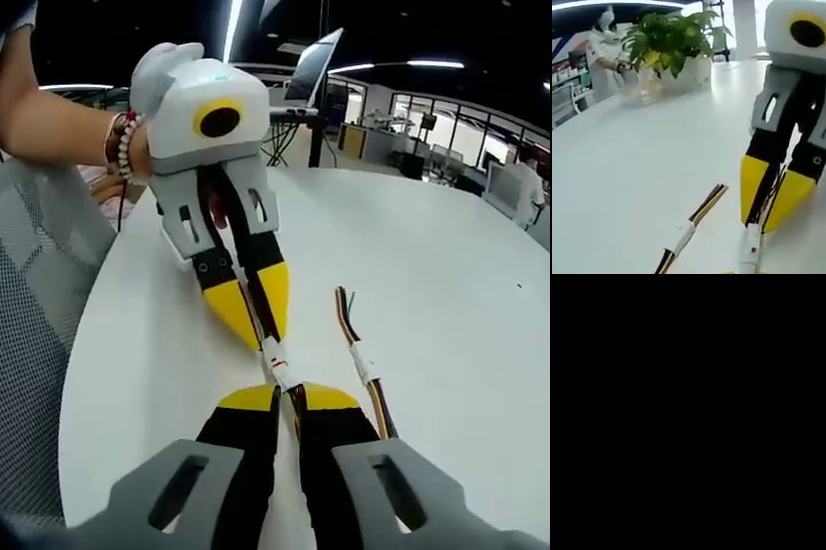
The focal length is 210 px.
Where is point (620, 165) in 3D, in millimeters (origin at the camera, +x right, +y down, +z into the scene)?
(-113, 41, 324)

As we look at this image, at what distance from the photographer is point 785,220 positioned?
153 millimetres

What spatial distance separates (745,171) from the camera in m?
0.140

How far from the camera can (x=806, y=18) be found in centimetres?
9.7

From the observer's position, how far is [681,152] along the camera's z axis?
0.314 metres

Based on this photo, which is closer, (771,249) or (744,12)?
(771,249)

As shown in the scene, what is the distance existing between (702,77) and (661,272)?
25.38 inches

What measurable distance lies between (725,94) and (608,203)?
18.41 inches

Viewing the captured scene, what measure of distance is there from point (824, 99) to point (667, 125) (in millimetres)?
346

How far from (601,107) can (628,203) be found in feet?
2.692

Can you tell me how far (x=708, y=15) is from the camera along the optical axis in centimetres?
62.6

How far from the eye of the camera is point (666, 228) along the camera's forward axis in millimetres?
181

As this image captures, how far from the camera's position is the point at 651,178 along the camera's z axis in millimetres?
268

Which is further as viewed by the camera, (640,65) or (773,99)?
(640,65)

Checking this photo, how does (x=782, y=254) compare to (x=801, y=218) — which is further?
(x=801, y=218)

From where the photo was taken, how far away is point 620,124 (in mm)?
549

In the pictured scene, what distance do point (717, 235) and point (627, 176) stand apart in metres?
0.171

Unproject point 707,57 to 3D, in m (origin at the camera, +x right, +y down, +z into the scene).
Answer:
(0.049, -0.274, 0.678)

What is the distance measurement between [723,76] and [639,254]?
918 mm

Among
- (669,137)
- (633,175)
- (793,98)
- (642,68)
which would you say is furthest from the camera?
(642,68)

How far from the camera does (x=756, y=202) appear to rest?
0.133 m

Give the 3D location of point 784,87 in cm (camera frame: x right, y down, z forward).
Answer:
(7.1, -4.2, 14.6)

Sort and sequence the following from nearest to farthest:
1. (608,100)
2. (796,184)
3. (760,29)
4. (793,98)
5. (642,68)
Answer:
(796,184), (793,98), (642,68), (608,100), (760,29)
